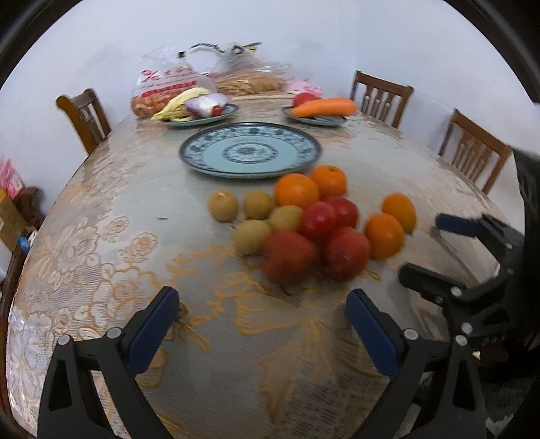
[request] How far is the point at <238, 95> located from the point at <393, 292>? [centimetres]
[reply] 70.9
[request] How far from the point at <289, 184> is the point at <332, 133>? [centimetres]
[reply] 26.4
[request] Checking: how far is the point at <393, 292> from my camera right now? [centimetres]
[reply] 11.8
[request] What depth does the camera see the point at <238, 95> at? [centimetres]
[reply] 58.9
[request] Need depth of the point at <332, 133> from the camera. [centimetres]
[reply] 34.0
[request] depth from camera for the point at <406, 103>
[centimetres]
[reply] 74.3
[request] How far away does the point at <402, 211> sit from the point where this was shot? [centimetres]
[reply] 14.0
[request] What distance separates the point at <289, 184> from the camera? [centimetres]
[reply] 15.2
